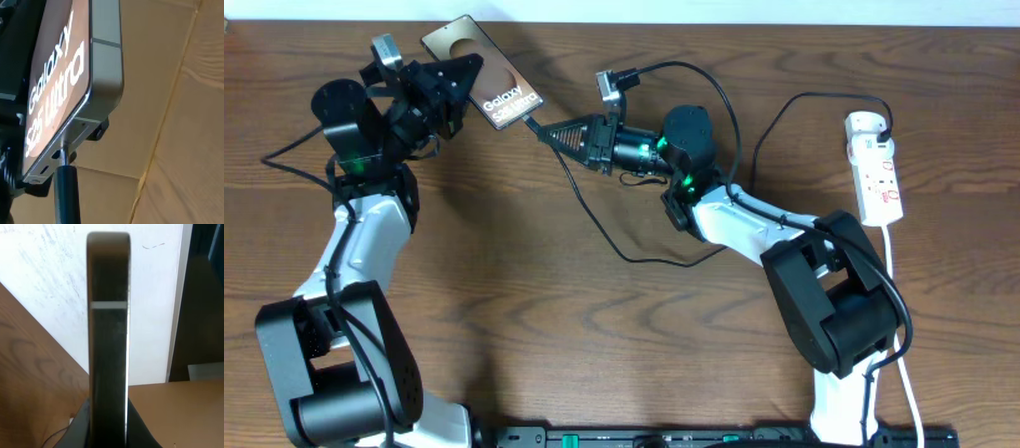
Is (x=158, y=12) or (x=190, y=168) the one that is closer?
(x=190, y=168)

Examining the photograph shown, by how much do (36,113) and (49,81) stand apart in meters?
0.018

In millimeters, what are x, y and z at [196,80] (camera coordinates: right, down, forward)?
(145, -54, 652)

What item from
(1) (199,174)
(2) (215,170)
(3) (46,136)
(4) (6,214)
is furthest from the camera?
(1) (199,174)

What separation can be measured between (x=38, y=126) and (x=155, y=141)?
0.681 metres

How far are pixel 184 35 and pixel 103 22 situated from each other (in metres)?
0.678

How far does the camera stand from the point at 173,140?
0.696 m

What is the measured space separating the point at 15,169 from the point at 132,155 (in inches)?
23.10

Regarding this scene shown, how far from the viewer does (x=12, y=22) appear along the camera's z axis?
0.160m

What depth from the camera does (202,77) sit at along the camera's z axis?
62.8cm

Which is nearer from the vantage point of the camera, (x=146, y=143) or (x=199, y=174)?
(x=199, y=174)

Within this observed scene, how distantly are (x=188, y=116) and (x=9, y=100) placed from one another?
20.22 inches

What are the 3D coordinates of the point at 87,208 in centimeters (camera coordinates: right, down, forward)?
(-6.0, 22.9, 82.5)

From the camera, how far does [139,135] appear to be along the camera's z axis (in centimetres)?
78.6

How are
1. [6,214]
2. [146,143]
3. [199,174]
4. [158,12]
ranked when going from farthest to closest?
[146,143] > [158,12] > [199,174] > [6,214]

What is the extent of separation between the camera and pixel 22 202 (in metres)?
0.788

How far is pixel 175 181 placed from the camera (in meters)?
0.639

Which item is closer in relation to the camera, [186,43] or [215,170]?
[215,170]

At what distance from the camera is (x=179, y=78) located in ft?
2.435

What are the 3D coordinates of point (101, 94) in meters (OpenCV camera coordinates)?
(-0.003, -0.004, 0.080)

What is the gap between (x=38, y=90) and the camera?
13.4cm

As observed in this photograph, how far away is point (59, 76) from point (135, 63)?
646 mm

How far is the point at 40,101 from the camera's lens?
5.08 inches
